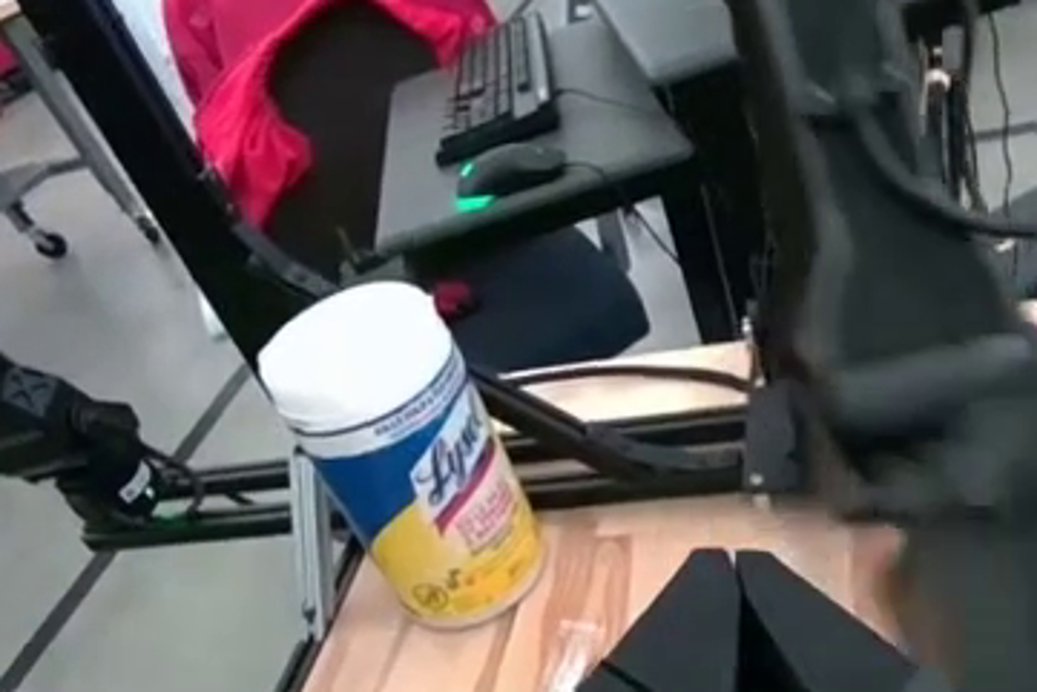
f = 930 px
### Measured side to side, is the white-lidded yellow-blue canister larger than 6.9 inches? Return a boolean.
False

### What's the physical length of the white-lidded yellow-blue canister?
9.0 inches.

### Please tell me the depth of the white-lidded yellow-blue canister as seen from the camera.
20.2 inches.

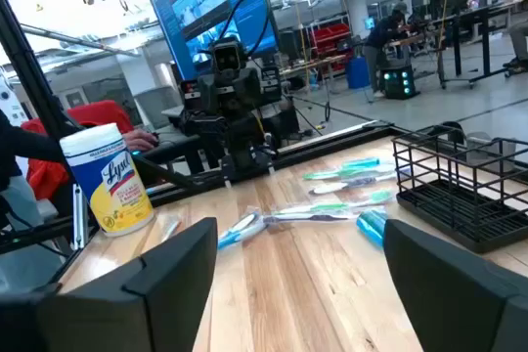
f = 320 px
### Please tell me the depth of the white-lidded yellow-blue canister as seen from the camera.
23.1 inches.

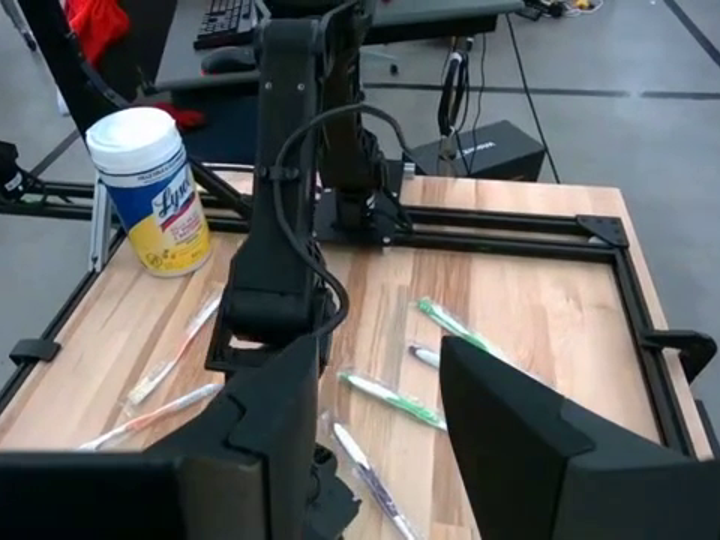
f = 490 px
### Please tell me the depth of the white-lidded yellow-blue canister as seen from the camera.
22.4 inches.

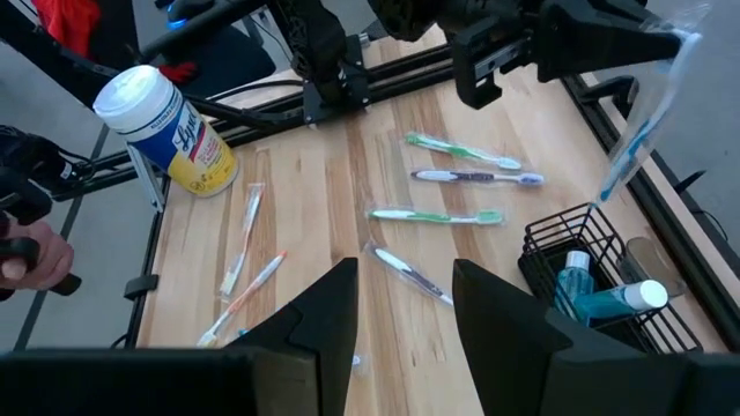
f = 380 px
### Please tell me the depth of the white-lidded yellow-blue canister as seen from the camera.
20.5 inches.

